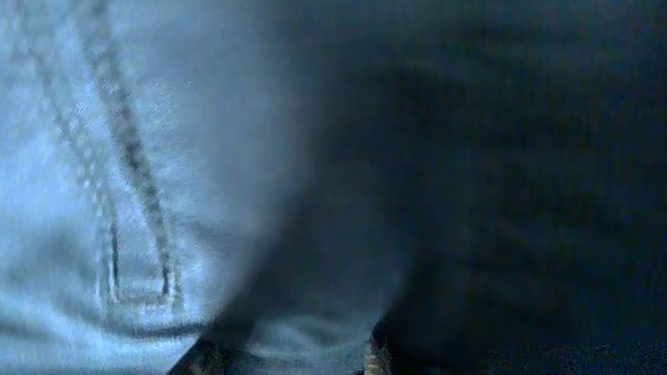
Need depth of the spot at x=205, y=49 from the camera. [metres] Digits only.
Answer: 0.092
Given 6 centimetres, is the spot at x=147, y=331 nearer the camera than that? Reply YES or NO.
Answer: NO
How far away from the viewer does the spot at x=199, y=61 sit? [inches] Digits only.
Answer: 3.6
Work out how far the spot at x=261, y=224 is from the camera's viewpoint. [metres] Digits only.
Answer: 0.100
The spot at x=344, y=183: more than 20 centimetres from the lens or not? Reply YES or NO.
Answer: NO
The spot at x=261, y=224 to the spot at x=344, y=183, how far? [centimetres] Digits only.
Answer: 2.0
